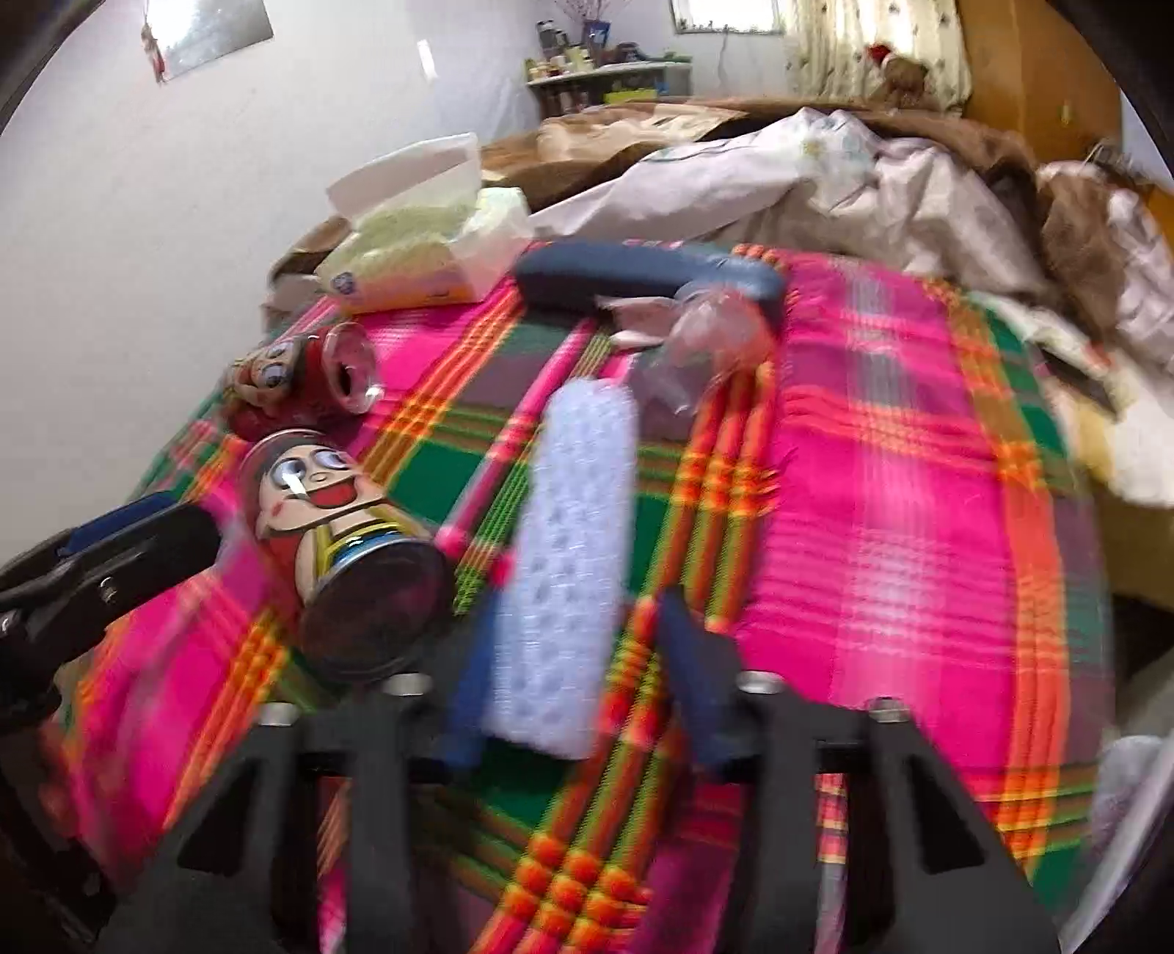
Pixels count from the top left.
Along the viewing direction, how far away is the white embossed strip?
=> about 11.3 cm
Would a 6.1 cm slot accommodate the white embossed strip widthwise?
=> yes
